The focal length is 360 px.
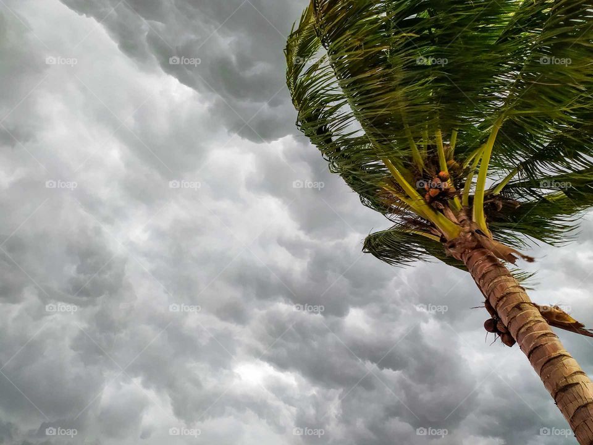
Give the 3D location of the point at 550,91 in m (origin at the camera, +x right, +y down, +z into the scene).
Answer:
(2.41, -1.24, 3.43)

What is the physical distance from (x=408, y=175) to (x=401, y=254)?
3.16m

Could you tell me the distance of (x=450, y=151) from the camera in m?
4.98

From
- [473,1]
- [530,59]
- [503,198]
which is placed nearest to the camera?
[530,59]

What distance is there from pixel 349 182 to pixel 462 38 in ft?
7.84

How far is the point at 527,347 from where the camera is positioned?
3.19 m

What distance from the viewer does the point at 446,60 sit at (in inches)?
161

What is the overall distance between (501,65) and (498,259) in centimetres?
224

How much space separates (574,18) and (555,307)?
2.63 meters

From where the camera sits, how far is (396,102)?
3.80 meters

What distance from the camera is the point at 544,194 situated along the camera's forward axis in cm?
559

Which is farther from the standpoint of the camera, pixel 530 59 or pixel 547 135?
pixel 547 135

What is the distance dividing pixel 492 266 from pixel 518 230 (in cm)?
298

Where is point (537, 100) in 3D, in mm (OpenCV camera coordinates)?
(2390, -1209, 3596)

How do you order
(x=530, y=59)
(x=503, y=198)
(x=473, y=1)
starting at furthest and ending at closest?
(x=503, y=198) > (x=473, y=1) > (x=530, y=59)

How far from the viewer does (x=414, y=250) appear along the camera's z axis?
23.8 feet

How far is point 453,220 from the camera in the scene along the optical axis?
428 cm

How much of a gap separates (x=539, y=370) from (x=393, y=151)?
2.51 meters

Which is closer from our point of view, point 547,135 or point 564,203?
point 547,135

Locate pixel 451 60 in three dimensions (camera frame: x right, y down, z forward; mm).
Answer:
(1758, -1827, 4105)

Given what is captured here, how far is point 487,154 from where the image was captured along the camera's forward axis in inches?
168

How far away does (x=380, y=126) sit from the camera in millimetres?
4102

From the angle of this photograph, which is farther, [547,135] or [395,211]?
[395,211]
